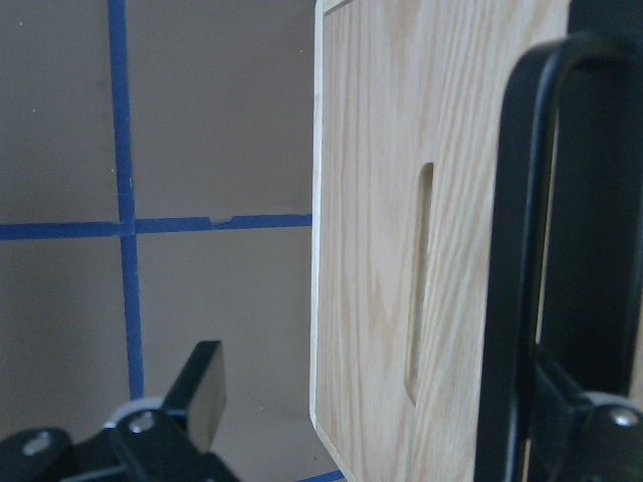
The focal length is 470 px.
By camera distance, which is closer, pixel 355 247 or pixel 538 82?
pixel 538 82

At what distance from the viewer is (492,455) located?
0.137m

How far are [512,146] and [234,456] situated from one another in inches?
13.74

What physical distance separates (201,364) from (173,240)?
21.5 cm

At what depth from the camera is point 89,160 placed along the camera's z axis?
0.298 m

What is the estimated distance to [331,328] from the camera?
13.36 inches

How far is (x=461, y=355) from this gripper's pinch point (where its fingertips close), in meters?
0.062

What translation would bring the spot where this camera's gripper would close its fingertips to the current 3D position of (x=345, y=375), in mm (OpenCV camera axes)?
(-1, 54, 162)

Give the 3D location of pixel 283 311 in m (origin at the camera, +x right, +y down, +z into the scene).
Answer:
(-0.036, 0.057, 0.372)

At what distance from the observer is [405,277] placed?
0.782ft

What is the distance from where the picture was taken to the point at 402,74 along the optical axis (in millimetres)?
230

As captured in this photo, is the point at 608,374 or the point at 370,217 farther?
the point at 370,217

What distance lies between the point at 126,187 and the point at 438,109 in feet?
0.690

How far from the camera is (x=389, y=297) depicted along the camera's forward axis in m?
0.254

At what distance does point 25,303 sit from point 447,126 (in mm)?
280

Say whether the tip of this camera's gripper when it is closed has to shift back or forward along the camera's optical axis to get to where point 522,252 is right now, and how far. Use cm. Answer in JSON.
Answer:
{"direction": "back", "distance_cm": 3.2}

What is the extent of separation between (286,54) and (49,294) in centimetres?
22.6

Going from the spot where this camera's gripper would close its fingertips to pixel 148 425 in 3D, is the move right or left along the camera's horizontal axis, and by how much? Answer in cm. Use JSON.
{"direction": "left", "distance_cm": 5.0}

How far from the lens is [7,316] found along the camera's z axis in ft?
0.980

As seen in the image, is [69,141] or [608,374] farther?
[69,141]

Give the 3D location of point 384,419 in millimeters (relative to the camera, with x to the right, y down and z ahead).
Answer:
(31, 102, 266)

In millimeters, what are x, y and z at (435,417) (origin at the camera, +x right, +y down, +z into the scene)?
(49, 83, 220)

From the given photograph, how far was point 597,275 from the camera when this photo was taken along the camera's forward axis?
0.134 metres

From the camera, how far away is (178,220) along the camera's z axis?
326 mm

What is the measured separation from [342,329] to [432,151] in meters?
0.155
